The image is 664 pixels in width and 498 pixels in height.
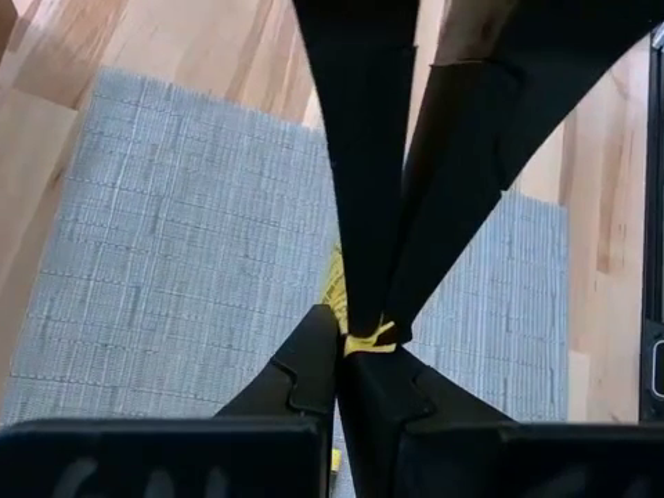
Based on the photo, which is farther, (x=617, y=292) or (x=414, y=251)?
(x=617, y=292)

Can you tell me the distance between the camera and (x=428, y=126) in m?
0.079

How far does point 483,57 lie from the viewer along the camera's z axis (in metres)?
0.066

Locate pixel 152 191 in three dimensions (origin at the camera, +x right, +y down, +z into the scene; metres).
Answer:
(-0.108, -0.035, 0.262)

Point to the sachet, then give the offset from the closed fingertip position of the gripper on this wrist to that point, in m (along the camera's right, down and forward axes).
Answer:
[370,336], offset (0.005, -0.003, -0.023)

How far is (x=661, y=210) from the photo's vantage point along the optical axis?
16.80 inches

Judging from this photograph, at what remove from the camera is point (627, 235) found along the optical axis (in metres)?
0.403

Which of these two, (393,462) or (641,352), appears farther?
(641,352)

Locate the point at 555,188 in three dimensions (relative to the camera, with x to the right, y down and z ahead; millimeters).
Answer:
(184, -50, 383)

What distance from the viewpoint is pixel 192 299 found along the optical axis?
10.15 inches

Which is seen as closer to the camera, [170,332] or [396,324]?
[396,324]

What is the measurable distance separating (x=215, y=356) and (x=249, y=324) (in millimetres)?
27

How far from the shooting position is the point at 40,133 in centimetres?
24.5

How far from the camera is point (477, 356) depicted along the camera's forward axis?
1.054 feet

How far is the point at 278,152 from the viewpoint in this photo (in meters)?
0.298

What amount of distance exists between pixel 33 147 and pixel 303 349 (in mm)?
244

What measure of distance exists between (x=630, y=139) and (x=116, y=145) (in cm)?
44.2

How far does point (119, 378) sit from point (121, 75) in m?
0.183
